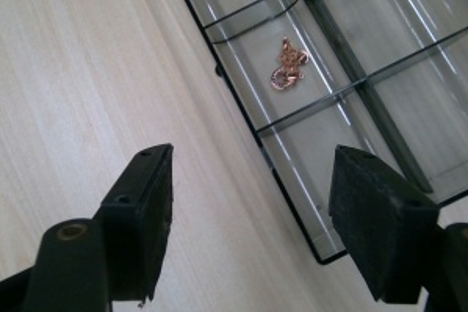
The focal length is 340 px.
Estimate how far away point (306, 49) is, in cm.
19.0
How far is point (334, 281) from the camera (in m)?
0.17
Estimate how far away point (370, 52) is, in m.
0.19
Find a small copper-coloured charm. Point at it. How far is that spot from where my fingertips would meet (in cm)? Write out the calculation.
Where the fingertips would meet: at (245, 170), depth ≈ 11.2 cm
Small copper-coloured charm: at (285, 65), depth ≈ 19.0 cm
Ahead = object depth − fingertip depth = 19.0 − 11.2 = 7.8 cm
Right of the fingertips ≈ 2.9 cm
Down from the fingertips ≈ -5.3 cm
Total distance = √(ahead² + right² + down²) = √(7.8² + 2.9² + (-5.3)²) = 9.9 cm
